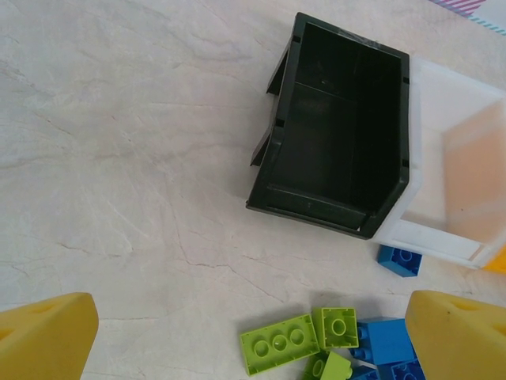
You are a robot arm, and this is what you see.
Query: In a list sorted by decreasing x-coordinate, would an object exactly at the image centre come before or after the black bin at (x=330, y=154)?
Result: after
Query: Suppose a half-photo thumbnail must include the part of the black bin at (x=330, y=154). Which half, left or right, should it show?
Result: right
